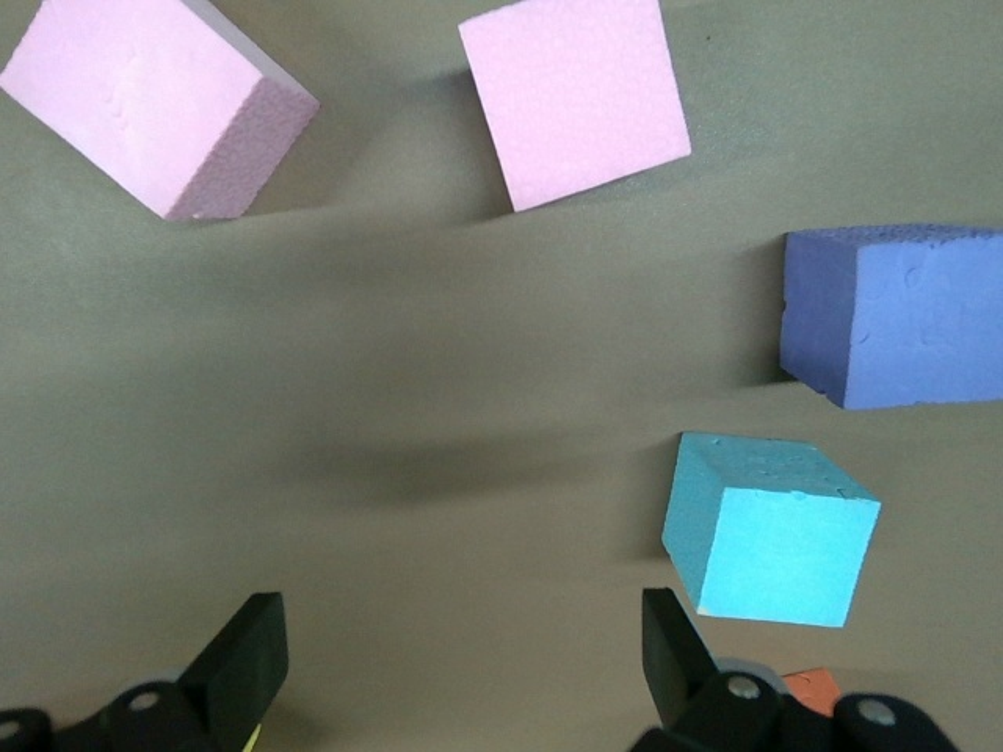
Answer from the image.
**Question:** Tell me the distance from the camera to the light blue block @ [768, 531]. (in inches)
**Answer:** 9.2

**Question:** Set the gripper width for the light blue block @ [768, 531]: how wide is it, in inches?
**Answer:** 3.3

